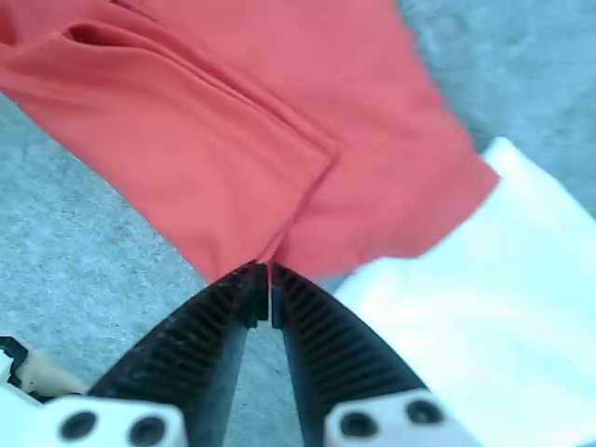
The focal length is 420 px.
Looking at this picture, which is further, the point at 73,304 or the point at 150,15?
the point at 73,304

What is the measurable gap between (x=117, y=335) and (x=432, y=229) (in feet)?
0.58

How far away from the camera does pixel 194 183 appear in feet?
0.59

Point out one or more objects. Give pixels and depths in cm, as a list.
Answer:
- white shirt (465, 307): 19.7 cm

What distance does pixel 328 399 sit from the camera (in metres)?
0.08

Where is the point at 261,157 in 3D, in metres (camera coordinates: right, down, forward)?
(-0.013, -0.026, 0.177)

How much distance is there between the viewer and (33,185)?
0.639 ft

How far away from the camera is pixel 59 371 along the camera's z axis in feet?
0.82

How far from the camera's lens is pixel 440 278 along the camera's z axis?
0.19m

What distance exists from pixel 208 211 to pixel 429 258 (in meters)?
0.10

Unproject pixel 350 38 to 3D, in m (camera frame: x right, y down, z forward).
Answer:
(0.022, -0.069, 0.161)

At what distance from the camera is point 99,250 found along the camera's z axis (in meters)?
0.21

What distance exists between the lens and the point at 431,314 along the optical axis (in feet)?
0.65

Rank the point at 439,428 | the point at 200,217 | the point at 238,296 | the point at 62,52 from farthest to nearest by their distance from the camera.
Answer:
the point at 200,217 → the point at 62,52 → the point at 238,296 → the point at 439,428

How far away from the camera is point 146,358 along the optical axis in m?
0.09

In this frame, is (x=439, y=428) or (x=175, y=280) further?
(x=175, y=280)

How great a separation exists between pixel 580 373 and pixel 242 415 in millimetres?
185

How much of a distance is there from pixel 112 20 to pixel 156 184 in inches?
2.53
